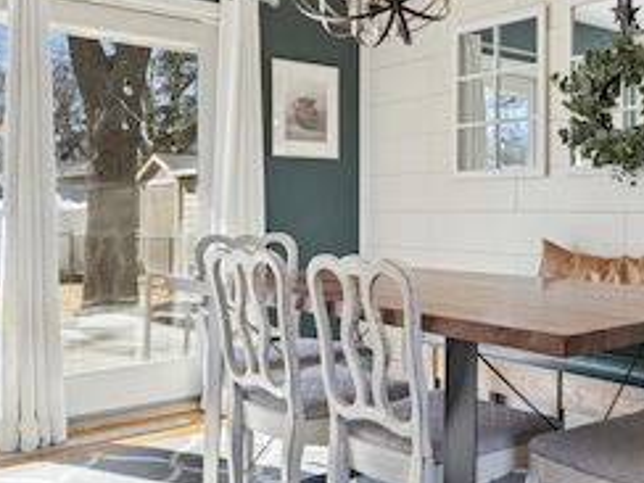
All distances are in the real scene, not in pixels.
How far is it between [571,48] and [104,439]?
2.75 metres

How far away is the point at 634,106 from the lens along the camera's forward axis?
3.15m

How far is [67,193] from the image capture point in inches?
162

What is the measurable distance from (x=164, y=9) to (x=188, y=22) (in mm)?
145

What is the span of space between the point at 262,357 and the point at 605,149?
1672 mm

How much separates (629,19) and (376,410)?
211 centimetres

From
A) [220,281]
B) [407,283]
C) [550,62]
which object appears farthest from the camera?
[550,62]

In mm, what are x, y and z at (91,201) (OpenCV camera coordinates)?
(-1068, -206, 4163)

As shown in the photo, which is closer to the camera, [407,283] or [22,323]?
[407,283]

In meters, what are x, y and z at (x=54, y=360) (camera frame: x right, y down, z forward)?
(-1.13, 0.51, 3.88)

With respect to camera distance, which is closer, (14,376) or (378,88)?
(14,376)

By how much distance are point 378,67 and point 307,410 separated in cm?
282

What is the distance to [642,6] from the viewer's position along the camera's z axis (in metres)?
3.15

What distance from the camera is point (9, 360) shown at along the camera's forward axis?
381 centimetres

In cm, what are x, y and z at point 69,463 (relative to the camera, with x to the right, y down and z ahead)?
(-97, 88, 359)

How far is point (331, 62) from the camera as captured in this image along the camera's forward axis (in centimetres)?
476

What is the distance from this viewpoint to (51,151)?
385 centimetres

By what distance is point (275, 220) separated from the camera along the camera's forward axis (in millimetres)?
4613

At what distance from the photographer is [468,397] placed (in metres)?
1.84

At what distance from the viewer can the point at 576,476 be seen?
6.06 feet

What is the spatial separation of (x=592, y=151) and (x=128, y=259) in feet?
7.74

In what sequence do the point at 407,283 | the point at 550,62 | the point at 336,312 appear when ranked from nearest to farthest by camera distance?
the point at 407,283, the point at 336,312, the point at 550,62

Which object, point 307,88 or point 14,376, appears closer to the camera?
point 14,376
